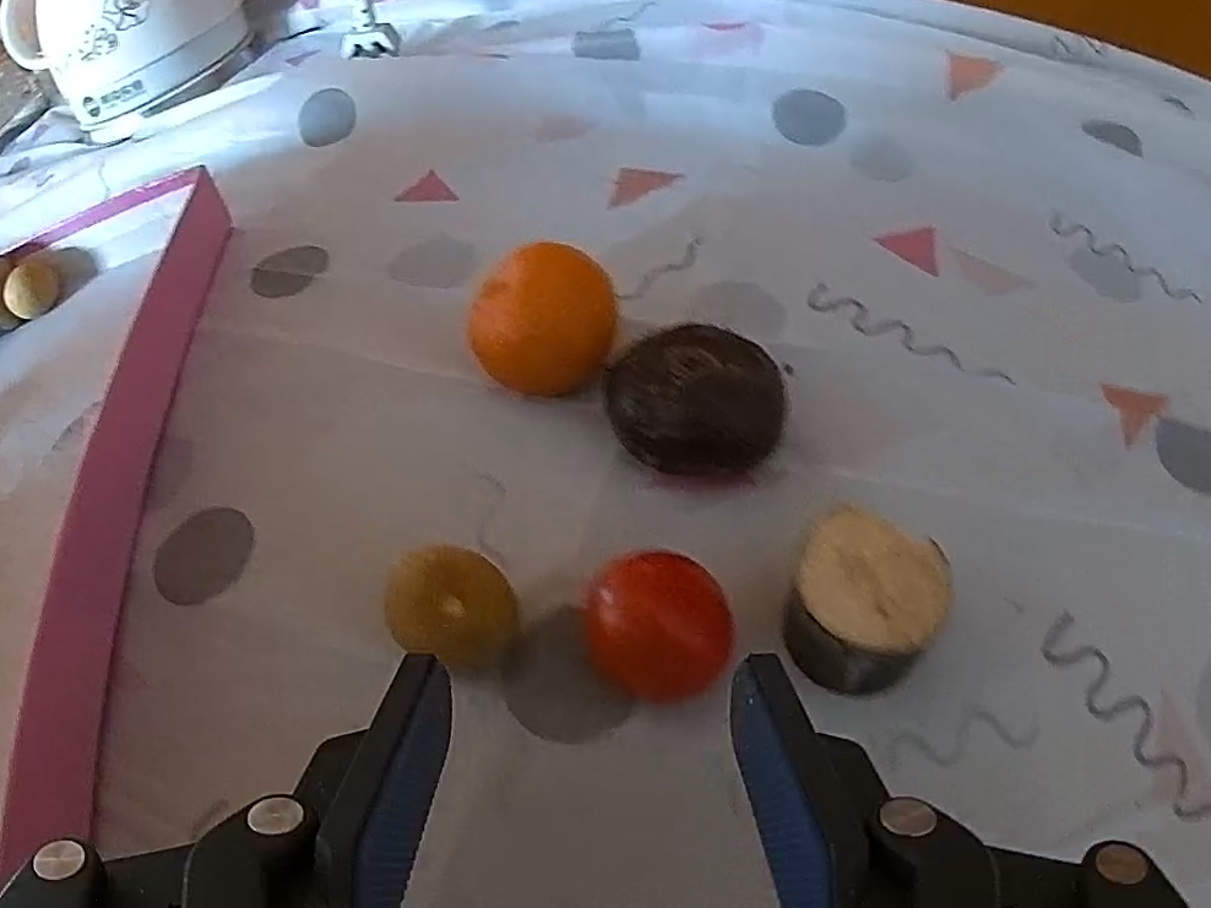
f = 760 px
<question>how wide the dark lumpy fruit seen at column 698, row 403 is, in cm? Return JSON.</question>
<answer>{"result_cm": 4.3}</answer>
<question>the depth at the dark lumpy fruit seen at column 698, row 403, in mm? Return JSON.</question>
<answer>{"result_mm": 172}</answer>
